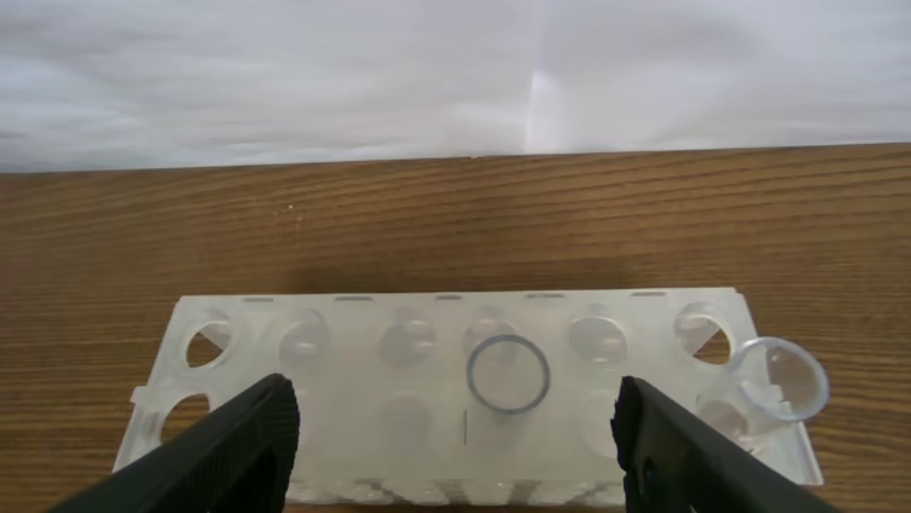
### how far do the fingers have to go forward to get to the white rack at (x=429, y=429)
about 15 mm

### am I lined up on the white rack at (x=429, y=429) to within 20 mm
no

